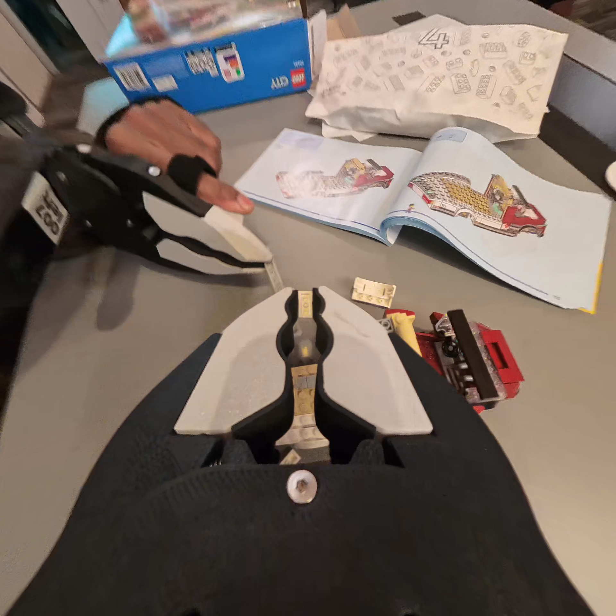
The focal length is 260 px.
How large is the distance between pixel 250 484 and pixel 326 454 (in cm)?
14.5

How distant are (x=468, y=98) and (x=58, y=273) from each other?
1.543ft

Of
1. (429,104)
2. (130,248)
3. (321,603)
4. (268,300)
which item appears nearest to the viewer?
(321,603)

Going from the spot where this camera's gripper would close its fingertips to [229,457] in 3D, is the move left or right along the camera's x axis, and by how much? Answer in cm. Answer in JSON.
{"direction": "left", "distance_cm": 1.6}

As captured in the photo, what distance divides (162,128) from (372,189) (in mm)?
191

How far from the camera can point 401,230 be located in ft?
0.825

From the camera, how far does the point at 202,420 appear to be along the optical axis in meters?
0.066

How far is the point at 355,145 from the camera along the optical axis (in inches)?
12.20

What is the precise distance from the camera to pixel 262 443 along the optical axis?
73 millimetres

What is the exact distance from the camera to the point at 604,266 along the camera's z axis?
0.690 ft

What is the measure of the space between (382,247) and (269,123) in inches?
10.22

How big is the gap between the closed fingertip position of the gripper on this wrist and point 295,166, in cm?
23.0

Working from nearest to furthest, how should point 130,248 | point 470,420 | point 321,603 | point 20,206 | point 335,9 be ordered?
1. point 321,603
2. point 470,420
3. point 20,206
4. point 130,248
5. point 335,9

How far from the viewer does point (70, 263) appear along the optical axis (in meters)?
0.286

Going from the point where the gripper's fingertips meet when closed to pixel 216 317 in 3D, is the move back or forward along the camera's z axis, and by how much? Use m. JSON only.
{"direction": "forward", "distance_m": 0.089}

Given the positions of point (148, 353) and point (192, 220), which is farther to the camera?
point (148, 353)

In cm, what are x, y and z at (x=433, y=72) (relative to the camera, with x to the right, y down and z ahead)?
(13.3, -24.8, 27.2)

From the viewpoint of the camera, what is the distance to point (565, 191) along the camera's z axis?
24.2 cm

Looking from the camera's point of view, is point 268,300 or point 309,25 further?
point 309,25

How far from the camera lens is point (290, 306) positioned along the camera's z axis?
0.115 m

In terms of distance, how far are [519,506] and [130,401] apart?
246mm

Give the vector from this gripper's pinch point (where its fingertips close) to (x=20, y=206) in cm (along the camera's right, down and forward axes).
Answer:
(-16.5, -5.0, 0.5)

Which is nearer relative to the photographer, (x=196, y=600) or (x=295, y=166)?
(x=196, y=600)

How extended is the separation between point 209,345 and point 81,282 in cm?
27.6

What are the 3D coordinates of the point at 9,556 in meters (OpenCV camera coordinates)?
(-0.198, 0.165, 0.171)

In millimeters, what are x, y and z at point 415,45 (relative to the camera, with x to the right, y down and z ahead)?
(119, -291, 287)

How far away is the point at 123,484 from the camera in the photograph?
54mm
